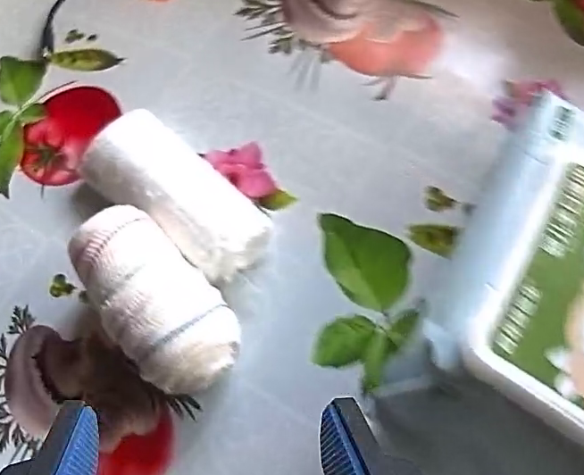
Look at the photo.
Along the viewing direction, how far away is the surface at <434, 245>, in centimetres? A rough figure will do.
24
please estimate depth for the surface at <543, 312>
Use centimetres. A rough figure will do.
16
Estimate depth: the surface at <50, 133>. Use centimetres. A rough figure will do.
29
